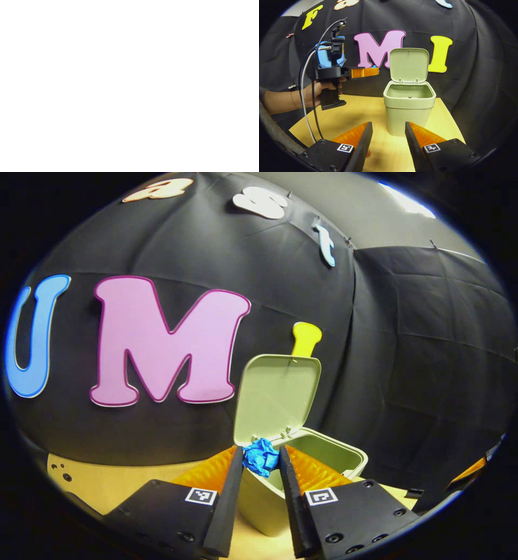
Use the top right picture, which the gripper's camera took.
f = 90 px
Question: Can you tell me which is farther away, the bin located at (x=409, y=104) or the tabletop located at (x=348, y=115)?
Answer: The tabletop, it's more distant.

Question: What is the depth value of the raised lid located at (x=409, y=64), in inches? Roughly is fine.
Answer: Its depth is about 17 in.

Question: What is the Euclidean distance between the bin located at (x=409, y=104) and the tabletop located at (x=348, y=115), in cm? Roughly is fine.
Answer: About 47 cm apart.

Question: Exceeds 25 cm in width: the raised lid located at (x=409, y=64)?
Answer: No.

